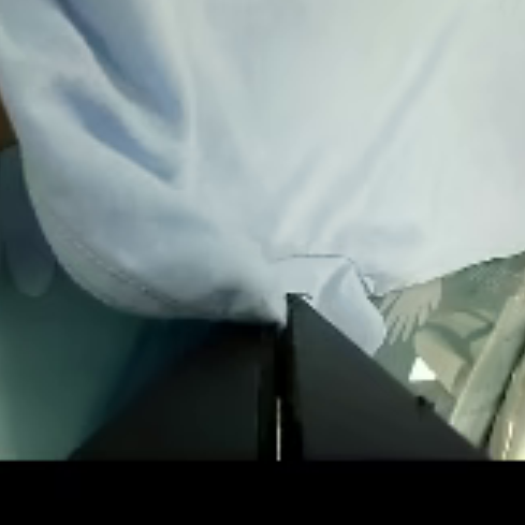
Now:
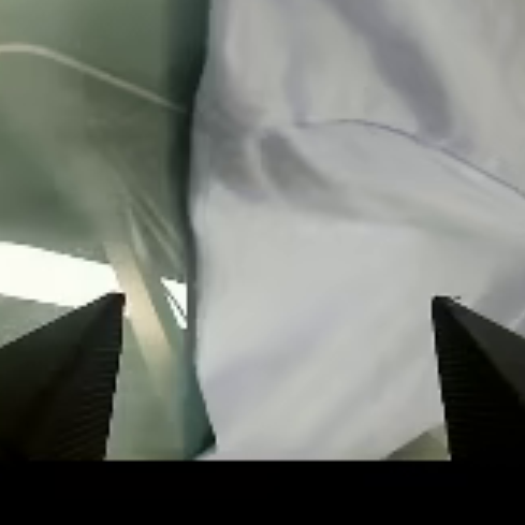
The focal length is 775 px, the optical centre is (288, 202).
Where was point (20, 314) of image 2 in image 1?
out of view
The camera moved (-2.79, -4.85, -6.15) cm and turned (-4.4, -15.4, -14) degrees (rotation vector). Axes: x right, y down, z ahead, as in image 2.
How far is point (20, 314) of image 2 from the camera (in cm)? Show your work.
Match in image 1: out of view, so can't triangulate
Depth ~ 18.2 cm
